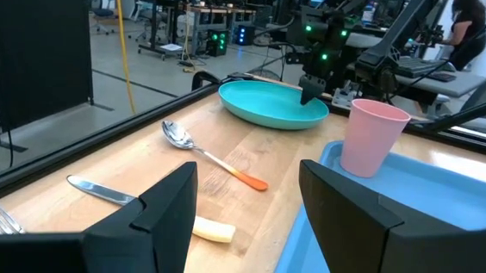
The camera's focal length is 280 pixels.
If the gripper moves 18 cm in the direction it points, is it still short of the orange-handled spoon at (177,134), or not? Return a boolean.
True
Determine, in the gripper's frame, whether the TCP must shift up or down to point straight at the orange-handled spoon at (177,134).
down
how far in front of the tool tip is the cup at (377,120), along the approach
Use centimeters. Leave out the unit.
27.8
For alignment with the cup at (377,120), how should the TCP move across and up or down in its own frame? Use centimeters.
right 21.5 and down 8.1
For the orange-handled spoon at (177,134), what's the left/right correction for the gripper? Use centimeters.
left 8.1
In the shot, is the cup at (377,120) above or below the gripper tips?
Above
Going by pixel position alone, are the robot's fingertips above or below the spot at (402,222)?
Above
